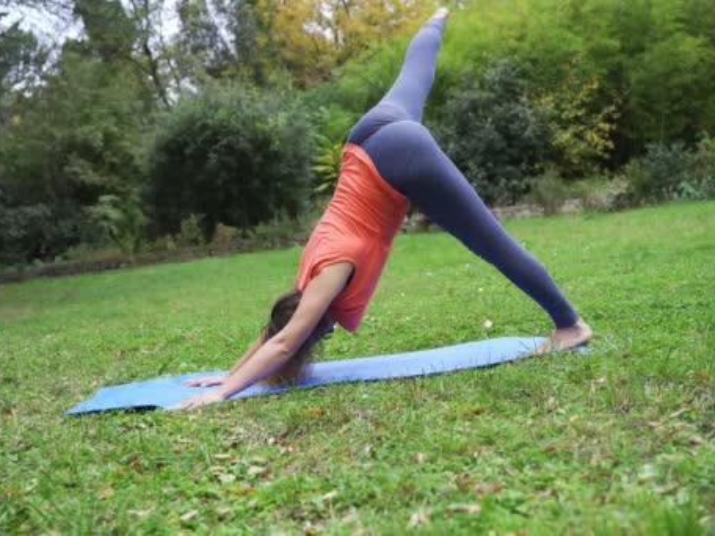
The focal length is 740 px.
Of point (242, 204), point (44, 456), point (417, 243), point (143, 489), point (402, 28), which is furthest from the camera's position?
point (402, 28)

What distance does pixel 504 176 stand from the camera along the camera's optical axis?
1560 cm

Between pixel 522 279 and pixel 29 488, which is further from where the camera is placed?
pixel 522 279

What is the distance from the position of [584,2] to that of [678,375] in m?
15.1

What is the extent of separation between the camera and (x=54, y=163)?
18.6 metres

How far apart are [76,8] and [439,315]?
352 inches

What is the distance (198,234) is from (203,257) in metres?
0.95

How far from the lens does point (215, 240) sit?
1562 cm

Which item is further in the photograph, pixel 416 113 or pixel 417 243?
pixel 417 243

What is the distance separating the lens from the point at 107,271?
48.7 feet

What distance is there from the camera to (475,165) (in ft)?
51.0

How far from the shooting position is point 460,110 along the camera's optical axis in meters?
15.9

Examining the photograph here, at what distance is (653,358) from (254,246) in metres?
12.4

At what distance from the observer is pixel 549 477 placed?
2262 millimetres

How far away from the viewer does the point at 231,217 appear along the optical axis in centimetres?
1615

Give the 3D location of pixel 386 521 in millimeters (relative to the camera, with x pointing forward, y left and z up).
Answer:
(2106, -81, -715)

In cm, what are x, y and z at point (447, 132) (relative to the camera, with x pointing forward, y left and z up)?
(1608, -193, 292)

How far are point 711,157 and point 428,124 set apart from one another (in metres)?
5.92

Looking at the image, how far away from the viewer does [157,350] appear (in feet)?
19.0

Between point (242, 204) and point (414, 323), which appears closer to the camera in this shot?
point (414, 323)

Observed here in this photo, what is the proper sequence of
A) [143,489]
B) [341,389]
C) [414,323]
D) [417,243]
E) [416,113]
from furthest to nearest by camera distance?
[417,243] > [414,323] > [416,113] > [341,389] > [143,489]

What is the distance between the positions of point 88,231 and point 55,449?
52.2ft

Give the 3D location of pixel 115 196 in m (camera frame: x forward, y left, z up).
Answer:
(18.87, 6.21, 1.83)
